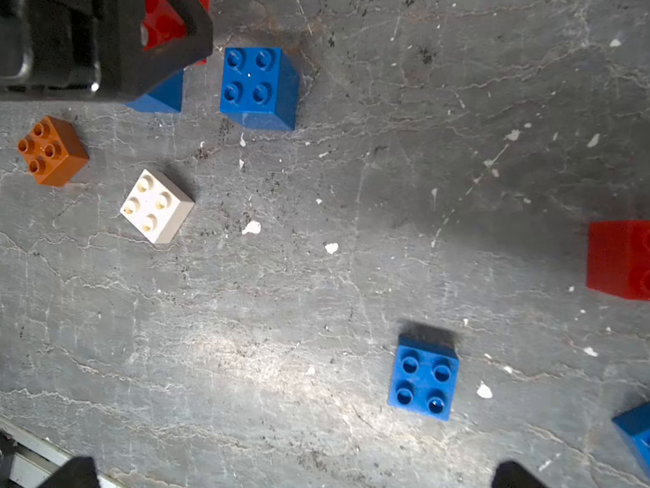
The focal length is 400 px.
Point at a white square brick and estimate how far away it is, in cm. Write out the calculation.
Pixel: (158, 206)
Edge pixels: (131, 191), (181, 224)
Apparent size = sqrt((181 - 131)**2 + (224 - 191)**2) = 60 px
True size ~ 3.6 cm
Distance = focal length * true size / apparent size = 400 * 3.6 / 60 = 24.0 cm
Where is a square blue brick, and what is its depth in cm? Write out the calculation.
Pixel: (425, 369)
Edge pixels: (393, 372), (455, 385)
Apparent size = sqrt((455 - 393)**2 + (385 - 372)**2) = 63 px
True size ~ 3.1 cm
Distance = focal length * true size / apparent size = 400 * 3.1 / 63 = 19.7 cm
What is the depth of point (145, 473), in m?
0.28
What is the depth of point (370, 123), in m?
0.23
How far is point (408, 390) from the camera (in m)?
0.21
